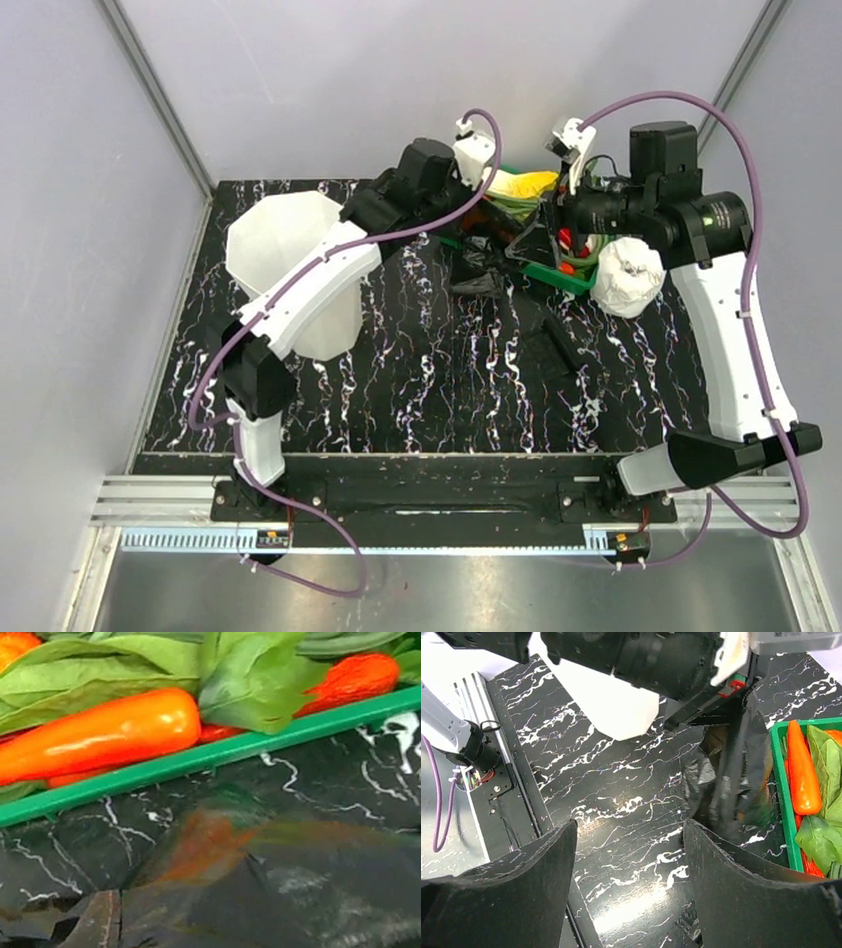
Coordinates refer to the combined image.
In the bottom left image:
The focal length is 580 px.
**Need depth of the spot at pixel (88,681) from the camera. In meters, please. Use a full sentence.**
Looking through the camera, the spot at pixel (88,681) is about 0.385 meters away.

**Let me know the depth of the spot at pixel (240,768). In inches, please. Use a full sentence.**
From the viewpoint of this photo, the spot at pixel (240,768) is 17.8 inches away.

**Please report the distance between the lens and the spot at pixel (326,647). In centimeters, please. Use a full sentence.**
The spot at pixel (326,647) sits 42.2 centimeters from the camera.

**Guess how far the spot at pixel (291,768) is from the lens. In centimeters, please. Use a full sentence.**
Relative to the camera, the spot at pixel (291,768) sits at a depth of 45.3 centimeters.

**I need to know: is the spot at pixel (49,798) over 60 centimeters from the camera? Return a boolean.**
false

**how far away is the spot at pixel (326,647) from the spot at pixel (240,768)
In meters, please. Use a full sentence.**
As the crow flies, the spot at pixel (240,768) to the spot at pixel (326,647) is 0.104 meters.

